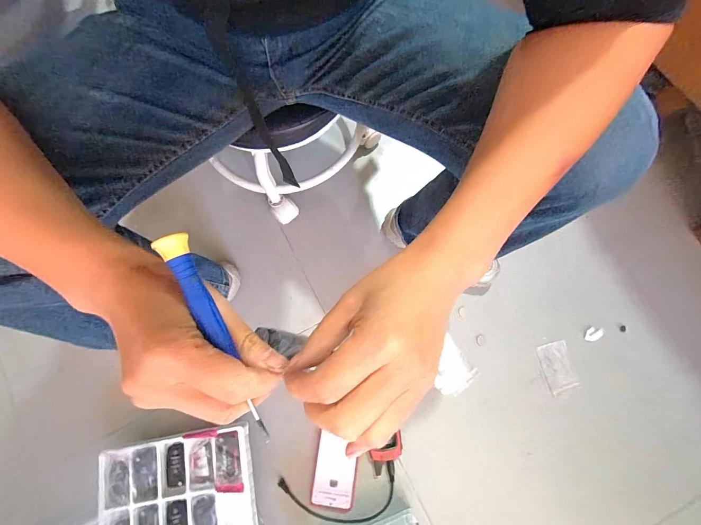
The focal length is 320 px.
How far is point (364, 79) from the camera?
0.356 metres

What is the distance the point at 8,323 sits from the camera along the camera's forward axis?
0.302 meters

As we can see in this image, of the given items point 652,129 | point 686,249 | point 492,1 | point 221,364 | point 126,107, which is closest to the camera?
point 221,364

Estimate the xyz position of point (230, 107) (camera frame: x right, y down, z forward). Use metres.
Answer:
(-0.141, -0.181, 0.372)

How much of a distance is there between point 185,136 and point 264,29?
5.36 inches

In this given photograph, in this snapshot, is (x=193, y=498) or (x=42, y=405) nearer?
(x=193, y=498)

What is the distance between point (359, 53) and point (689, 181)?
92.3cm

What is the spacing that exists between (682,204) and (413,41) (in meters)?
0.907

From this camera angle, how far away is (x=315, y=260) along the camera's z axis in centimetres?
67.0

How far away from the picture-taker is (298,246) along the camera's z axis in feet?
2.191

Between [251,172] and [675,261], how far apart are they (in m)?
1.047

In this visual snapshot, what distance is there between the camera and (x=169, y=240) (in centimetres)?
16.4

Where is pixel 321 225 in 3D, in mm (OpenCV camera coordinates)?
(-62, -79, 684)

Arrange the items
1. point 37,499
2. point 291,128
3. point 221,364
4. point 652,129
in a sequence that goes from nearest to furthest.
point 221,364, point 652,129, point 291,128, point 37,499

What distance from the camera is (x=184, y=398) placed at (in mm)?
161

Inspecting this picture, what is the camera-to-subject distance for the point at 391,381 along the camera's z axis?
156mm

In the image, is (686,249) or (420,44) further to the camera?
(686,249)

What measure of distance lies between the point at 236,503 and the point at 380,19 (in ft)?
2.259

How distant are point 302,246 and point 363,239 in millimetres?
131

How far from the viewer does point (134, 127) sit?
0.306 meters

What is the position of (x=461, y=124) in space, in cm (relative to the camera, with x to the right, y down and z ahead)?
(10.5, -13.1, 30.1)

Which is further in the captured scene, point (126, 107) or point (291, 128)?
point (291, 128)

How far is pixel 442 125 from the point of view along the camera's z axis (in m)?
0.314
